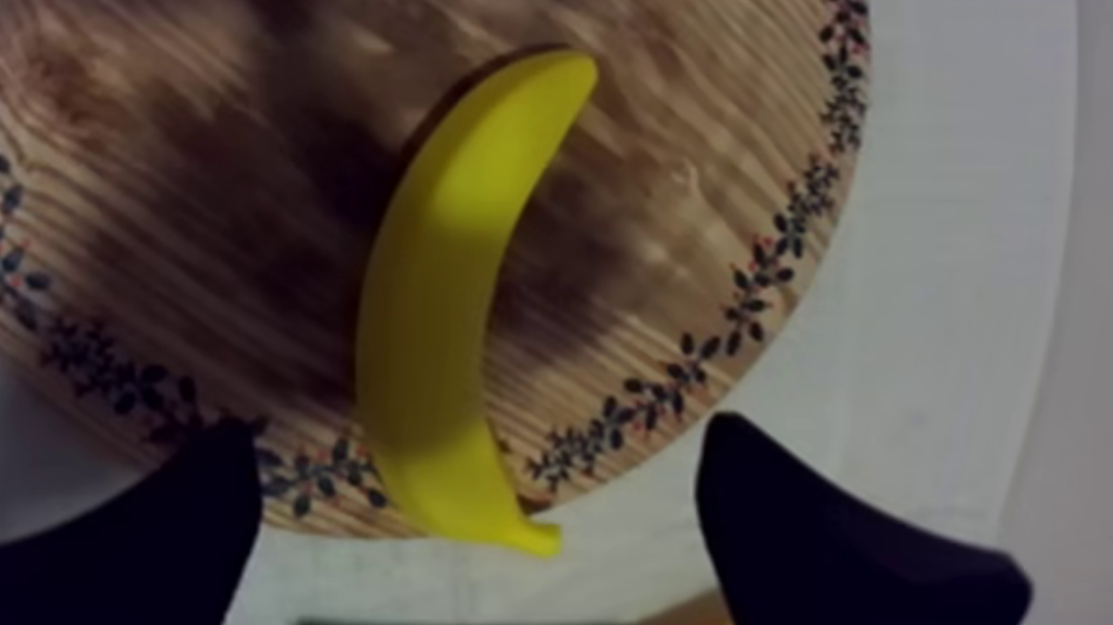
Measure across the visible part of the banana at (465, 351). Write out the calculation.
Real size: about 12.2 cm
Edges: (450, 539), (487, 77)
Size in pixels = sqrt((487 - 450)^2 + (539 - 77)^2) = 463 px
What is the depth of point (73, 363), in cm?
16.5
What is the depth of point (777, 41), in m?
0.22
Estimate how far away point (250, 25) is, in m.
0.17
